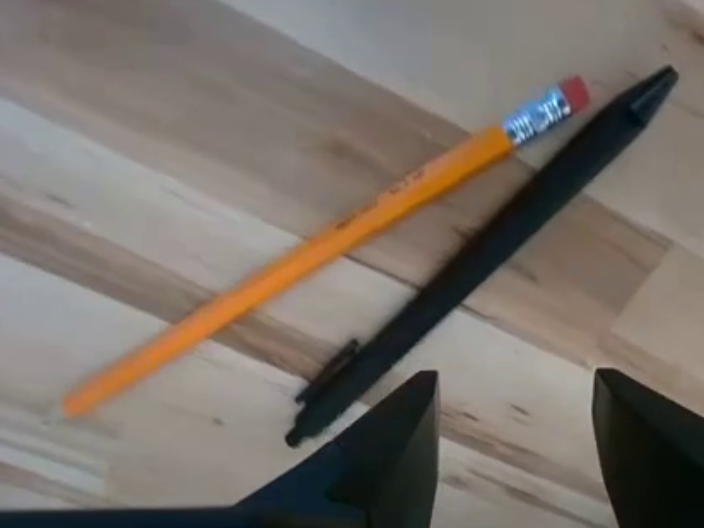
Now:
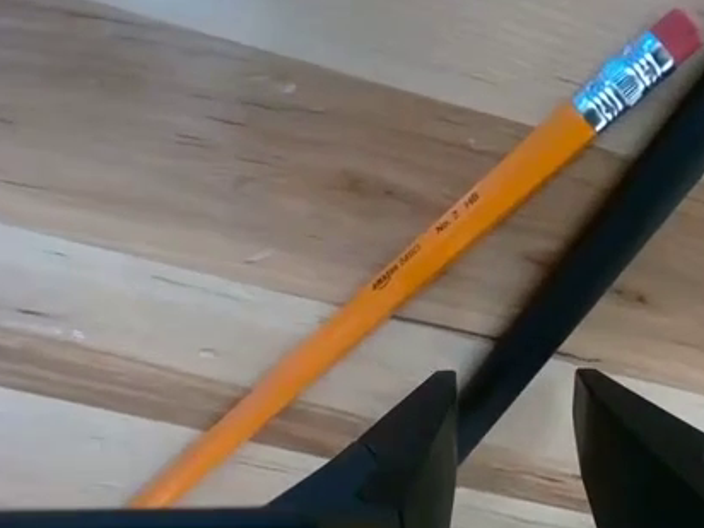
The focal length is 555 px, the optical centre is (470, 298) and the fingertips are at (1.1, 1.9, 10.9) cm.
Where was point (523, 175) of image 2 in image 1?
[459, 166]
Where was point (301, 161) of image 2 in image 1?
[300, 123]
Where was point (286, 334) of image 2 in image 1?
[257, 254]
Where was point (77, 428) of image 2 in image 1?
[65, 303]
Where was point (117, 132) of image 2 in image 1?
[165, 73]
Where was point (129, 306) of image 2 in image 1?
[137, 209]
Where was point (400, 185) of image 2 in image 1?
[369, 155]
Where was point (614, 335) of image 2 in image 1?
[509, 301]
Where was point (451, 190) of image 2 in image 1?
[406, 166]
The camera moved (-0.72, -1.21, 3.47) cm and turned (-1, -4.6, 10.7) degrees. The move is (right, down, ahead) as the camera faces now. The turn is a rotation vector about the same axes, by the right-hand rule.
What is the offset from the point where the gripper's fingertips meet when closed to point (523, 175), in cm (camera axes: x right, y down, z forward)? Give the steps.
Match in image 1: (459, 166)
Lens distortion: small
Corrected for the turn = (459, 166) rotated by (1, 4.6, -10.7) degrees = (478, 156)
Disparity in x = 478 - 523 = -45 px
Pixels from centre = 478 - 470 = 8 px
Depth = (focal length * move right - pixels from centre * move ahead) / disparity = (555 * (-0.72) - 8 * 3.47) / (-45) = (-399.6 - 27.76) / (-45) = -427.36 / (-45) = 9.5 cm
Right of the camera = (x - centre x) * depth / focal length = (523 - 470) * 9.5 / 555 = 0.9 cm
Down from the camera = (y - centre y) * depth / focal length = (175 - 298) * 9.5 / 555 = -2.1 cm
From the fingertips = (right, down, depth) - fingertips = (0.9, -2.1, 9.5) - (1.1, 1.9, 10.9) = (-0.2, -4.0, -1.4) cm
If I closed now, would that point be between the fingertips? no
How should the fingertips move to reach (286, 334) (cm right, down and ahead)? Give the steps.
Match in image 1: (257, 254)
Lens distortion: small
Corrected for the turn = (257, 254) rotated by (1, 4.6, -10.7) degrees = (301, 281)
Disparity in y = 281 - 334 = -53 px
Pixels from centre = 281 - 298 = -17 px
Depth = (focal length * move down - pixels from centre * move ahead) / disparity = (555 * (-1.21) - (-17) * 3.47) / (-53) = (-671.55 - (-58.99)) / (-53) = -612.56 / (-53) = 11.6 cm
Right of the camera = (x - centre x) * depth / focal length = (286 - 470) * 11.6 / 555 = -3.8 cm
Down from the camera = (y - centre y) * depth / focal length = (334 - 298) * 11.6 / 555 = 0.8 cm
From the fingertips = (right, down, depth) - fingertips = (-3.8, 0.8, 11.6) - (1.1, 1.9, 10.9) = (-4.9, -1.1, 0.7) cm
If I closed now, would that point be between the fingertips? maybe
